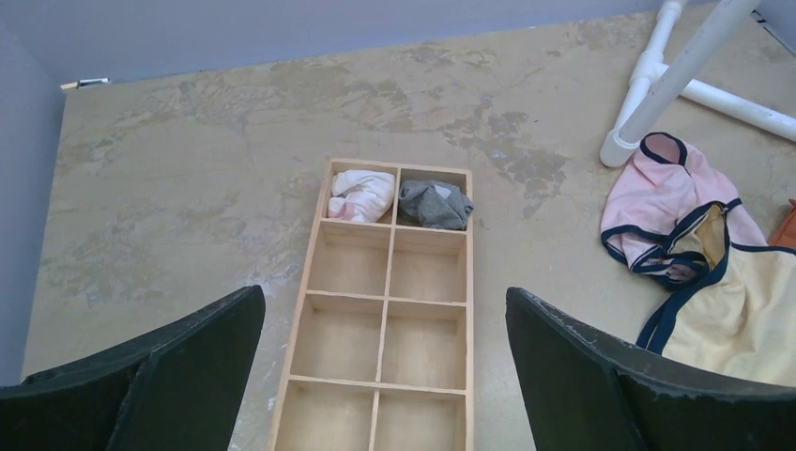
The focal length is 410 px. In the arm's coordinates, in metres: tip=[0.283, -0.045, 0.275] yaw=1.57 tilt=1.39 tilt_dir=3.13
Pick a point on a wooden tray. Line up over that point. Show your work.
Wooden tray: pixel (376, 382)
Where the gripper would land: (381, 403)
Offset right in the picture ≈ -0.005 m
Offset up in the picture ≈ 0.008 m
Picture right, in the arm's axes = (cos(yaw), sin(yaw)) = (cos(1.57), sin(1.57)) = (0.001, 1.000)
Picture up, in the arm's axes = (-sin(yaw), cos(yaw)) = (-1.000, 0.001)
Move = offset right × picture right + offset up × picture up = -0.005 × (0.001, 1.000) + 0.008 × (-1.000, 0.001) = (-0.008, -0.005) m
Goal = tip + move = (0.283, -0.045) + (-0.008, -0.005) = (0.275, -0.050) m
Length of the move = √((-0.008)² + (-0.005)²) = 0.009 m
Lined up to begin with (within 0.02 m)? 0.009 < 0.02, so yes
